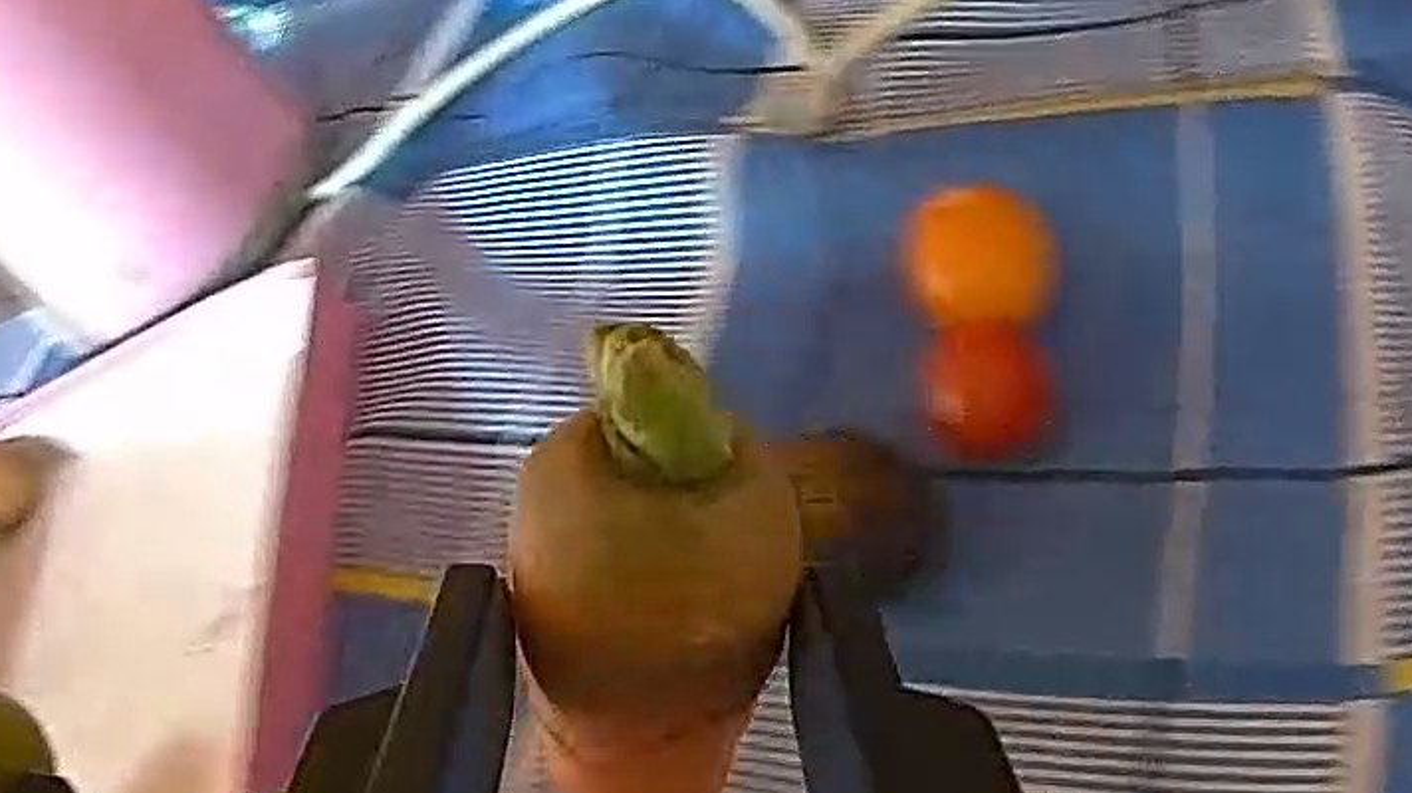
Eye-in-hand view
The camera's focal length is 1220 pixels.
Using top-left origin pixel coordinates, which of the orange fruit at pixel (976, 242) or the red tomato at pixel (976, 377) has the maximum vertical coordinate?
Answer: the red tomato
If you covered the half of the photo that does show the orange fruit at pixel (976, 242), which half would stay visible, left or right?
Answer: left
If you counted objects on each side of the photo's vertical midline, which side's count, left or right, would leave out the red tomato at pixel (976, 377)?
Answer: left
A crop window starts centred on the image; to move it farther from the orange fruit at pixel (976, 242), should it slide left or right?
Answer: left
